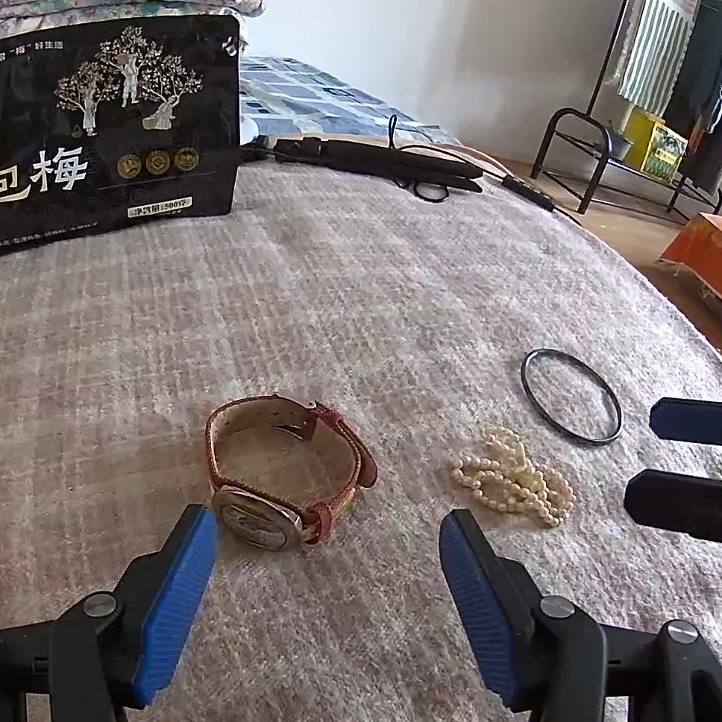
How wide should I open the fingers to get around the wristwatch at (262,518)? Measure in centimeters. 5.9 centimeters
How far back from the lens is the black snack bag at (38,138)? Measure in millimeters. 216 millimeters
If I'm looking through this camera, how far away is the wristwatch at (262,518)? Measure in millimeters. 146 millimeters
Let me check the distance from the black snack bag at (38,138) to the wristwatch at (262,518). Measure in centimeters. 27.0 centimeters
